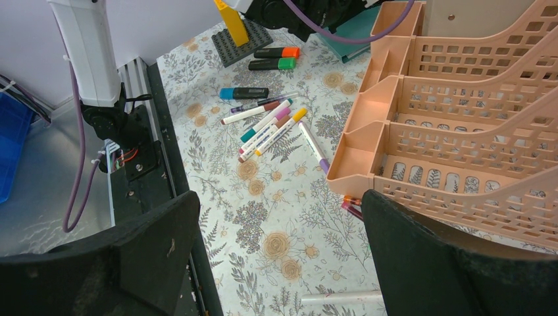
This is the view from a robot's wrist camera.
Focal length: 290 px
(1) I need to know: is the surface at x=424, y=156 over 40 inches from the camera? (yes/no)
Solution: no
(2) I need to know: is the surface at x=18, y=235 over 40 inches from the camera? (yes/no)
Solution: no
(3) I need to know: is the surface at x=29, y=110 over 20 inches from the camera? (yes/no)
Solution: yes
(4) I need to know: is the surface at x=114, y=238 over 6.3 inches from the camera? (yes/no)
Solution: no
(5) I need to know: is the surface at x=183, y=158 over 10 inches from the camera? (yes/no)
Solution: yes
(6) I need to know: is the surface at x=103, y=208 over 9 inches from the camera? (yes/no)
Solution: yes
